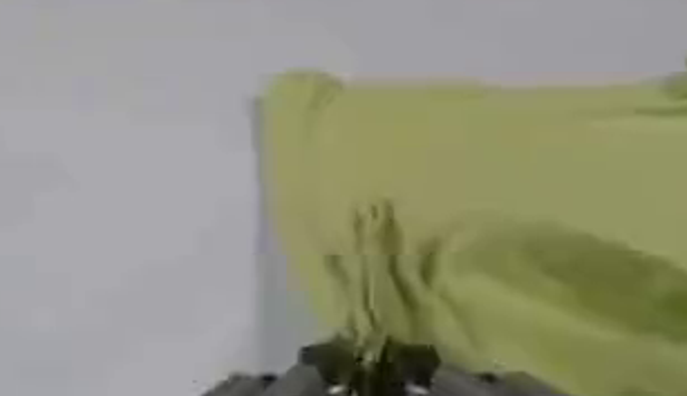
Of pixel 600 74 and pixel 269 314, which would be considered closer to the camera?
pixel 269 314

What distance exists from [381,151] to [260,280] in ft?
0.384

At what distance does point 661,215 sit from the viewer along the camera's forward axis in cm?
36.9

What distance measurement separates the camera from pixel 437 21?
0.588 m

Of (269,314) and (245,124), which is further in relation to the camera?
(245,124)

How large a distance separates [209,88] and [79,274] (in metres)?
0.190

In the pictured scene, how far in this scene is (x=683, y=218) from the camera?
0.367 meters

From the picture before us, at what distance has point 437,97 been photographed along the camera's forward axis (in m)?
0.453

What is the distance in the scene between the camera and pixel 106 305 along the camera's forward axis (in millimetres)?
297

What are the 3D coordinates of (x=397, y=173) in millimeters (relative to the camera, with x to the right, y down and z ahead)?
(27, -13, 381)

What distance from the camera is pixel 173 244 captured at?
0.333 meters

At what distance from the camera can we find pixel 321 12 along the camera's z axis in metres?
0.594

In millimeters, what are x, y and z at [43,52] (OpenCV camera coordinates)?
(-209, -101, 504)

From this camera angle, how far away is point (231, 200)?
1.203 ft

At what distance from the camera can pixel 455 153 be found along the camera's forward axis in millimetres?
400

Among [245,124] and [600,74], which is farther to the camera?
[600,74]

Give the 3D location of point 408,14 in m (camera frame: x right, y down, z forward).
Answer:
(0.052, -0.149, 0.599)

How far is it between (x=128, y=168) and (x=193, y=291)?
0.355 feet

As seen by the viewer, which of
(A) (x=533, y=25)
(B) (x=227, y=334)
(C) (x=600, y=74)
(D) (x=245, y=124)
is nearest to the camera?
(B) (x=227, y=334)

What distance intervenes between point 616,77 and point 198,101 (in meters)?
0.291

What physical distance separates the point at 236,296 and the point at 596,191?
19.4 centimetres

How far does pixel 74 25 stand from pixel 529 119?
0.343m

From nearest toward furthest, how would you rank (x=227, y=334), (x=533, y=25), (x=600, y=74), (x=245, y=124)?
(x=227, y=334), (x=245, y=124), (x=600, y=74), (x=533, y=25)
